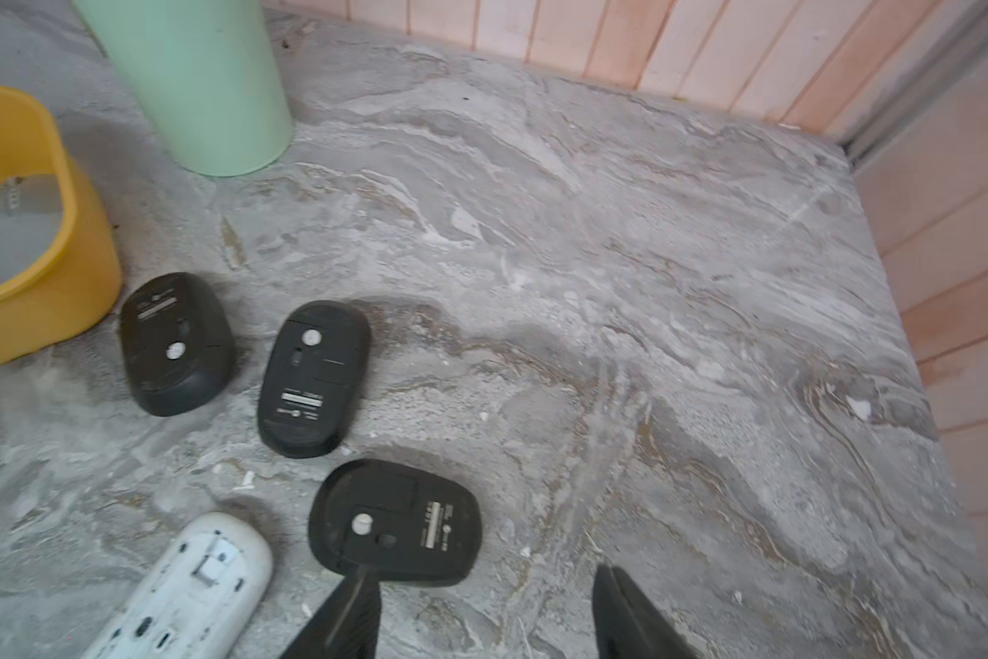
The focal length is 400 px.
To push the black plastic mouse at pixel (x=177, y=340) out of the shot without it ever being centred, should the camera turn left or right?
right
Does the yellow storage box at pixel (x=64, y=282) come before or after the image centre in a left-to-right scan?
before
